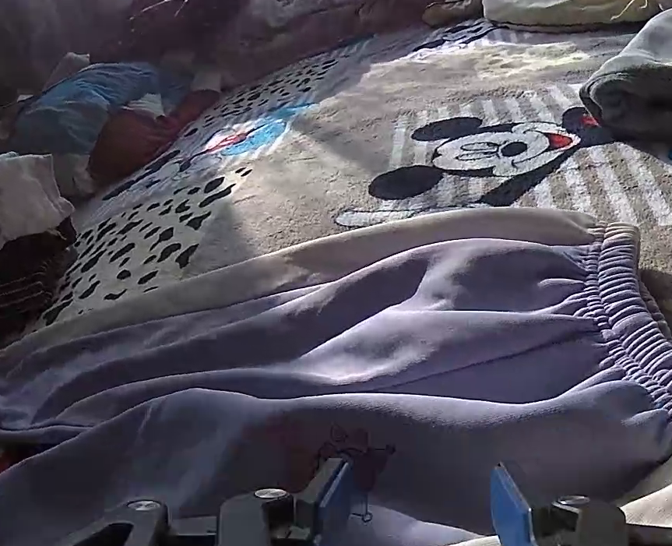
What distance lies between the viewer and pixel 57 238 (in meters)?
0.611

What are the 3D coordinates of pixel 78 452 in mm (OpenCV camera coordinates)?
(-138, 89, 274)

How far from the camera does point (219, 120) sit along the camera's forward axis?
3.425 feet

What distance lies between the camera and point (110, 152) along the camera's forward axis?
997 mm

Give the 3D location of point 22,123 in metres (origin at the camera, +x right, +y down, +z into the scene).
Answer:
(-0.657, -0.320, 1.050)

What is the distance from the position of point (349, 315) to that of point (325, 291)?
2.3 centimetres

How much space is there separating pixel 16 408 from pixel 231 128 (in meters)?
0.629

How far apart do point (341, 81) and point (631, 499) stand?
2.818 feet

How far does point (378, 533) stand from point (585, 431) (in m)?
0.073

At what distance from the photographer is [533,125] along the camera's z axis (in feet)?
1.538

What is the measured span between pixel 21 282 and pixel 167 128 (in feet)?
1.889

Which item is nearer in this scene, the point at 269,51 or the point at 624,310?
the point at 624,310

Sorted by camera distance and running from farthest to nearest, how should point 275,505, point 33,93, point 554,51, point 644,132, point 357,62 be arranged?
point 33,93 > point 357,62 > point 554,51 > point 644,132 > point 275,505

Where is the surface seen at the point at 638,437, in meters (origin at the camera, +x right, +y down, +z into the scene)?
(0.091, 0.049, 0.153)

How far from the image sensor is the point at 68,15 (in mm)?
1765

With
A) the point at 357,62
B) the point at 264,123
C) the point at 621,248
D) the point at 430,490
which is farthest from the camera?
the point at 357,62

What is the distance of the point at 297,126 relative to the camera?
2.437 feet

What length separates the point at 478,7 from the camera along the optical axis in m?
1.028

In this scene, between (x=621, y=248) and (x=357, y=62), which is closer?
(x=621, y=248)

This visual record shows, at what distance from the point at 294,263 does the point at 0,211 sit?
0.359 meters

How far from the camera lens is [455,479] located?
0.171 metres

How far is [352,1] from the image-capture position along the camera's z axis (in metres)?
1.269

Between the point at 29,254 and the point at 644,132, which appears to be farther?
the point at 29,254
